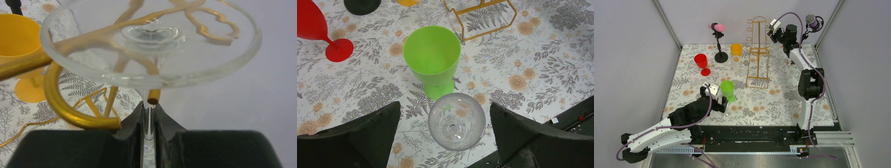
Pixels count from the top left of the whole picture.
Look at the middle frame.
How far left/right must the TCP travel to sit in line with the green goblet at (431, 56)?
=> left by 0.026 meters
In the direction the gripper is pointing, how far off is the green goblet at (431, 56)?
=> 0.144 meters
